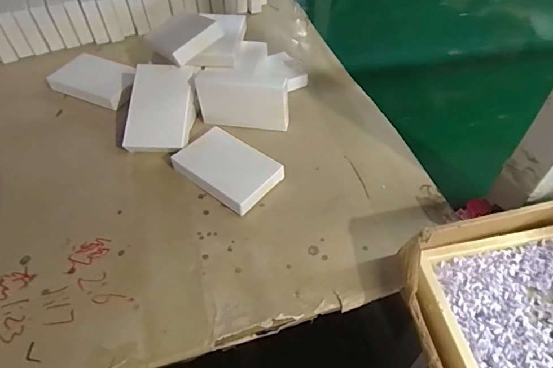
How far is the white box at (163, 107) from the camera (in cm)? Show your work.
Endpoints: (158, 64), (158, 151)
Actual size ≈ 10.7 cm
Size in the image = 151 - 64 = 87 px
Focal length ≈ 410 px
Depth = focal length * actual size / size in the image = 410 * 10.7 / 87 = 50.4 cm
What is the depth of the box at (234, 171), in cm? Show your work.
Endpoints: (191, 142), (266, 194)
Actual size ≈ 10.6 cm
Size in the image = sqrt((266 - 191)^2 + (194 - 142)^2) = 91 px
Depth = focal length * actual size / size in the image = 410 * 10.6 / 91 = 47.8 cm
